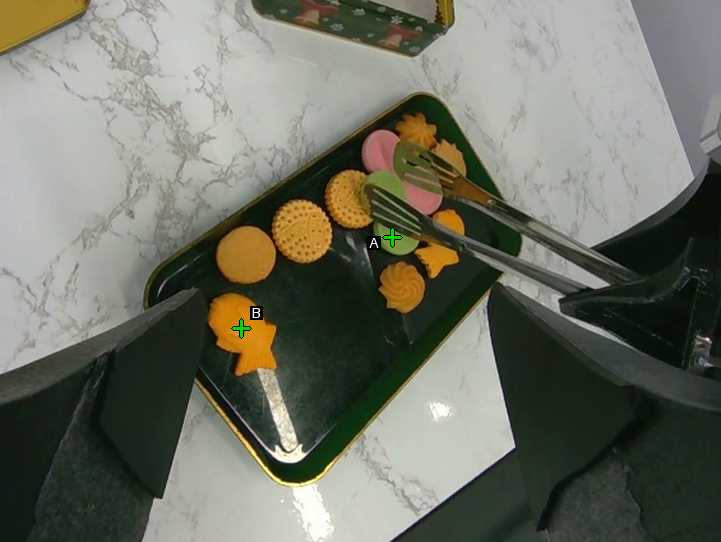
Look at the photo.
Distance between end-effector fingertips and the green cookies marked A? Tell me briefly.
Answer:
It's 27 cm.
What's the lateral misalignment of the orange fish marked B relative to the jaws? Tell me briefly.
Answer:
7 cm left, roughly.
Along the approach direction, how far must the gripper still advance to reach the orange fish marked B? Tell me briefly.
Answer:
The orange fish marked B: 9 cm.
